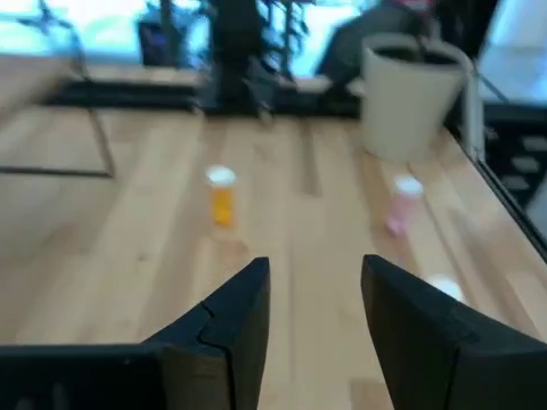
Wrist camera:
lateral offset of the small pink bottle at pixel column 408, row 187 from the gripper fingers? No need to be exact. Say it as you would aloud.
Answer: Twelve centimetres right.
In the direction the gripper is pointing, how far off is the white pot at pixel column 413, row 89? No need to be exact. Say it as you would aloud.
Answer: Thirty-eight centimetres.
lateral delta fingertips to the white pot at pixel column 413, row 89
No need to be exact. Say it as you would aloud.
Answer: Fifteen centimetres right.
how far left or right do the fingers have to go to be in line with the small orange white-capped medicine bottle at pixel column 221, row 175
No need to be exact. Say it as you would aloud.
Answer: Seven centimetres left.
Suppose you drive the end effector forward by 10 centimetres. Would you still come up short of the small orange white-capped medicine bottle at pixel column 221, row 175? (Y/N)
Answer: Y.
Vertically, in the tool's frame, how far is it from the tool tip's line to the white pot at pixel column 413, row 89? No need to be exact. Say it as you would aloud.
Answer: Four centimetres up.
